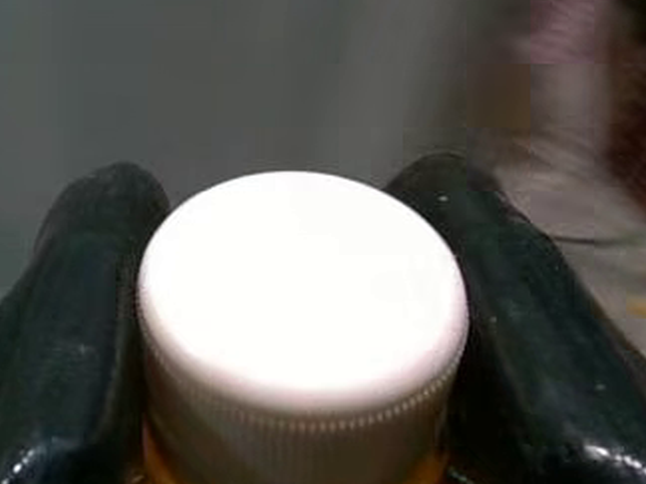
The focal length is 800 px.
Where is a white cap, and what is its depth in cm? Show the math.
Position in the image: (306, 309)
Opposite edges: (148, 349), (461, 349)
Size in the image = 461 - 148 = 313 px
True size ≈ 2.5 cm
Distance from the camera = focal length · true size / size in the image = 800 · 2.5 / 313 = 6.4 cm
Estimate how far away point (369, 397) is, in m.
0.06
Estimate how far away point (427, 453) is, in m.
0.07
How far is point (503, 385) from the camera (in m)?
0.06
